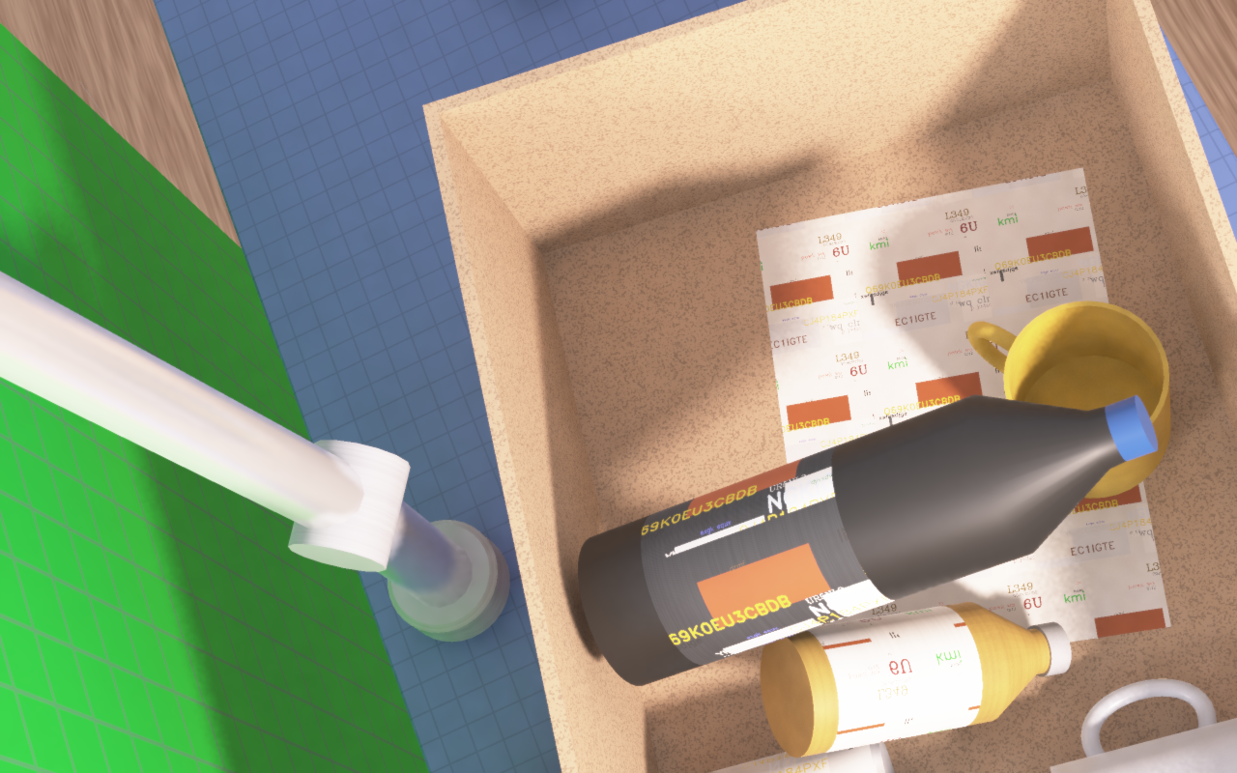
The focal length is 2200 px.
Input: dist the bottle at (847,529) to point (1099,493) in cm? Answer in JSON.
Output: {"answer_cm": 24}
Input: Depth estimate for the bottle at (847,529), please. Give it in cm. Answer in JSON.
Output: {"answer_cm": 113}
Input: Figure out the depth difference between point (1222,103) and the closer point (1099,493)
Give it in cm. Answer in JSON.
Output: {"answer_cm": 74}
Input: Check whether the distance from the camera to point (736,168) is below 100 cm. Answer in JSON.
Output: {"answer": false}
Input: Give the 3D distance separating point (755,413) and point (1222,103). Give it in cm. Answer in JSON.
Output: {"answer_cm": 86}
